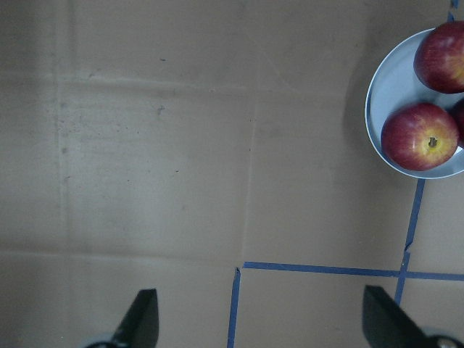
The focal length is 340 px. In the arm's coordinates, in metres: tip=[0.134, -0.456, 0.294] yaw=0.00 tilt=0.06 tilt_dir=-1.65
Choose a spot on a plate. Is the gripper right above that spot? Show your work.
Plate: at (395, 87)
Where the gripper would land: (244, 184)
Gap right in the image: about 0.192 m
Gap up in the image: about 0.122 m
Image right, in the arm's axes = (cos(yaw), sin(yaw)) = (cos(0.00), sin(0.00)) = (1.000, 0.000)
Image up, in the arm's axes = (-sin(yaw), cos(yaw)) = (0.000, 1.000)
Move = gap right * image right + gap up * image up = 0.192 * (1.000, 0.000) + 0.122 * (0.000, 1.000) = (0.192, 0.122) m
New position = tip + move = (0.134, -0.456) + (0.192, 0.122) = (0.326, -0.334) m
Distance to move = sqrt(0.192^2 + 0.122^2) = 0.227 m
Lined up (within 0.02 m)? 0.227 >= 0.02, so no
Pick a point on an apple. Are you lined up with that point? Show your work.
Apple: at (419, 137)
Where the gripper would land: (244, 184)
Gap right in the image: about 0.192 m
Gap up in the image: about 0.062 m
Image right, in the arm's axes = (cos(yaw), sin(yaw)) = (cos(0.00), sin(0.00)) = (1.000, 0.000)
Image up, in the arm's axes = (-sin(yaw), cos(yaw)) = (0.000, 1.000)
Move = gap right * image right + gap up * image up = 0.192 * (1.000, 0.000) + 0.062 * (0.000, 1.000) = (0.192, 0.062) m
New position = tip + move = (0.134, -0.456) + (0.192, 0.062) = (0.326, -0.394) m
Distance to move = sqrt(0.192^2 + 0.062^2) = 0.202 m
Lined up (within 0.02 m)? 0.202 >= 0.02, so no
